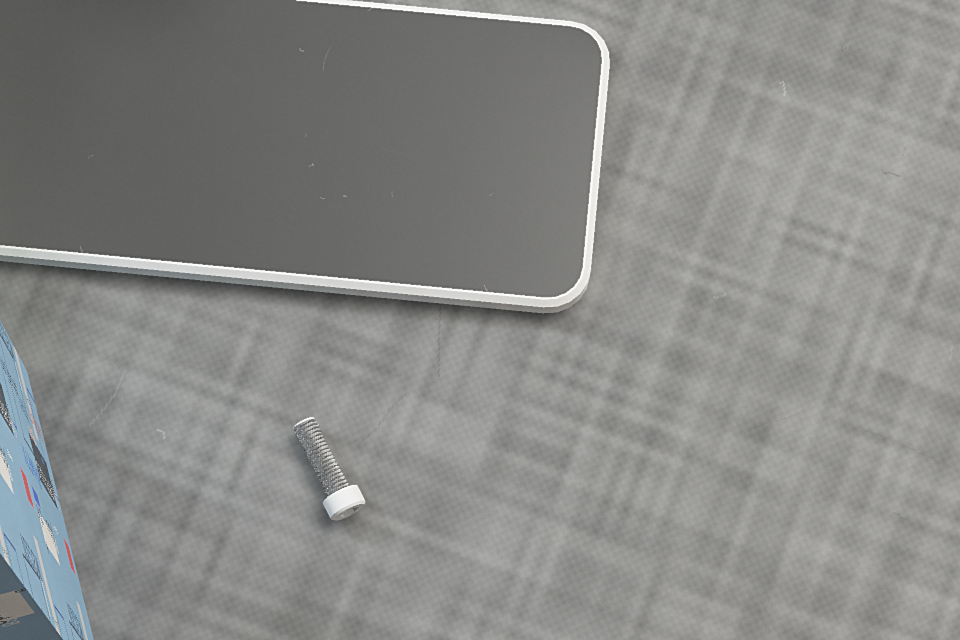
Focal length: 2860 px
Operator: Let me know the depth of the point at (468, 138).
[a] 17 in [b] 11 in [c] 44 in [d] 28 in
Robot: d
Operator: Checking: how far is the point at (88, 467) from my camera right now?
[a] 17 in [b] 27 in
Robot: b
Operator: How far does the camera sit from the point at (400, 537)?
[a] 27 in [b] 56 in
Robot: a
